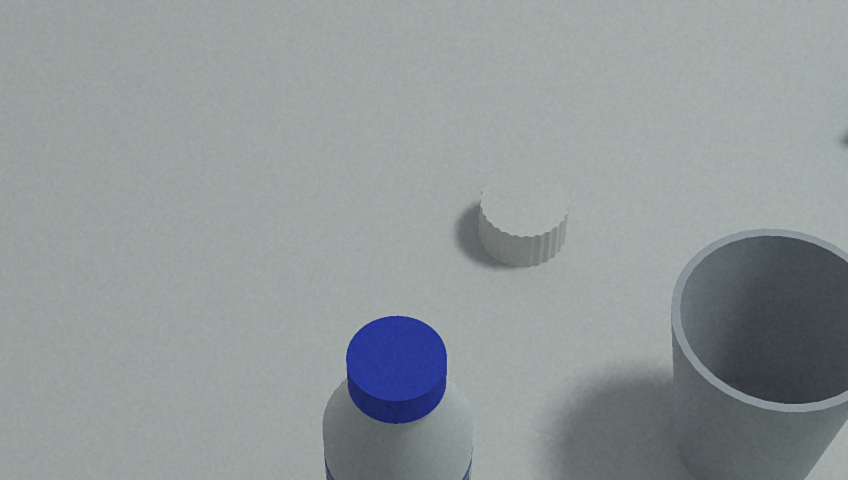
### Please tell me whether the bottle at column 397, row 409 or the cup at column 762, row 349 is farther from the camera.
cup

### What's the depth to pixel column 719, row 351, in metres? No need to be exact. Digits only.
0.65

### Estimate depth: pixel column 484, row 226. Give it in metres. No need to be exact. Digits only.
0.70

